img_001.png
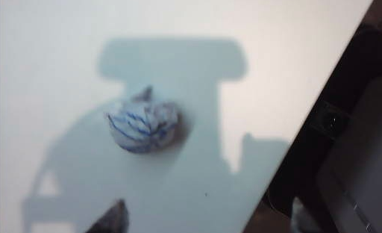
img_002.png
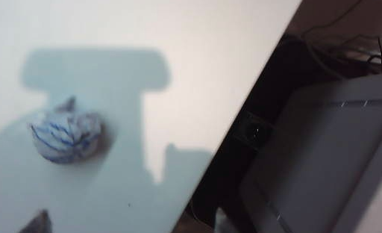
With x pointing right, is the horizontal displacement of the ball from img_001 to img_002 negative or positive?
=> Negative.
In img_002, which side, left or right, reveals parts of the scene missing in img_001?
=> Right.
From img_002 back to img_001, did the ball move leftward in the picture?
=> No.
